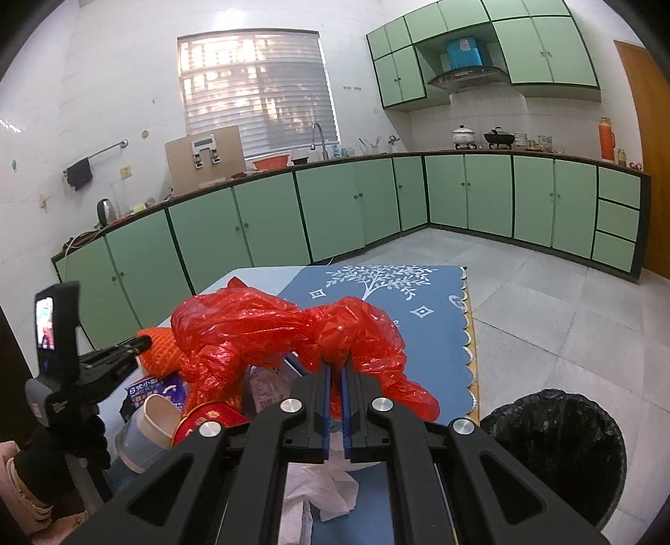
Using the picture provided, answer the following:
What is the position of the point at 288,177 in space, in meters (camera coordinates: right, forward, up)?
(-0.311, 1.688, 0.650)

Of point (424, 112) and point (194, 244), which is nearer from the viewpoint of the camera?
point (194, 244)

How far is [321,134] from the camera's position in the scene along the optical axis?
2.197m

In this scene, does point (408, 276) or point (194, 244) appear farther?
point (194, 244)

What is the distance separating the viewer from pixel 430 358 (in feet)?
0.878

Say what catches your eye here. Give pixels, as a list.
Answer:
- window [258,90]

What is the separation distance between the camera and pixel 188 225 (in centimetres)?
142.0

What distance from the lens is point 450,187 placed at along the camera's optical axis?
7.148ft

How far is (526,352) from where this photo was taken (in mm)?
816

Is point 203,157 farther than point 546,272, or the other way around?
point 203,157

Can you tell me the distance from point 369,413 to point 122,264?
1734 mm

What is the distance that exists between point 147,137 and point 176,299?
4.347 ft

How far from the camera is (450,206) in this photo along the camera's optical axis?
2264 mm

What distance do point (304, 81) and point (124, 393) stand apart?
270.6cm

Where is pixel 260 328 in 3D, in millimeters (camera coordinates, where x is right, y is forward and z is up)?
(-43, 145, -32)

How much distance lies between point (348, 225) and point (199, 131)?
1.477m

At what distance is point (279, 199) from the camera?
1.699m

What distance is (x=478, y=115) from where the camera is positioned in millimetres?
2039
